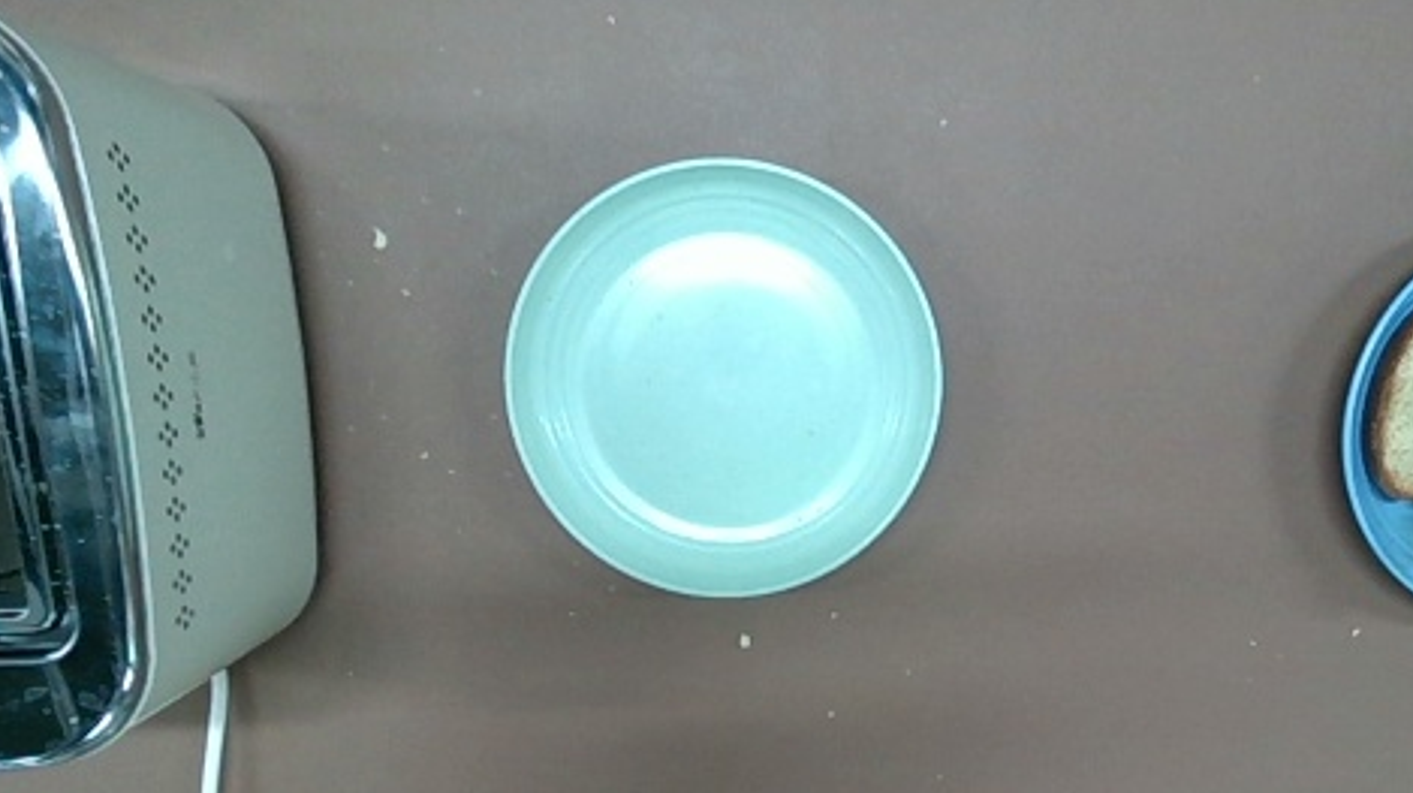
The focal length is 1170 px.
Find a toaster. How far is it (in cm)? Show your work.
Pixel: (82, 468)
Opposite edges: (81, 49), (81, 752)
Size in pixels = 752 − 49 = 703 px
Real size ≈ 23.5 cm
Depth = focal length × real size / size in pixels = 1170 × 23.5 / 703 = 39.1 cm
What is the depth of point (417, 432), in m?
0.553
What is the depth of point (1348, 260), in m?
0.559
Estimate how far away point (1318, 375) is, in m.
0.570
